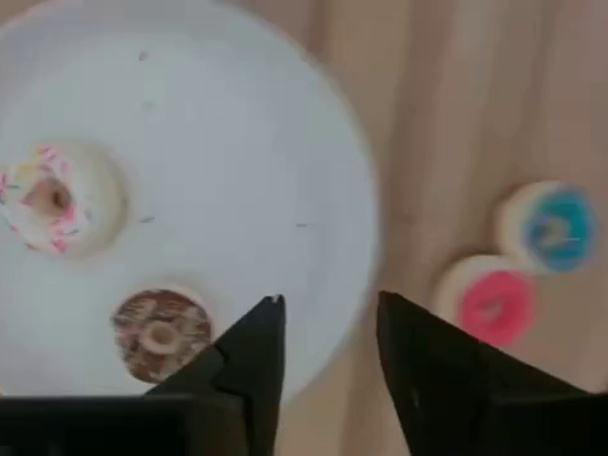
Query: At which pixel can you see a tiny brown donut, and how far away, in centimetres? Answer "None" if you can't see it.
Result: column 158, row 333, 18.6 centimeters
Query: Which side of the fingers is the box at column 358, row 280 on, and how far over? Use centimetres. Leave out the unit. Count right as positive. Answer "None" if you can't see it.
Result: None
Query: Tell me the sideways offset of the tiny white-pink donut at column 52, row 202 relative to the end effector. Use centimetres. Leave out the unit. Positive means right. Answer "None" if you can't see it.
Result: -11.1
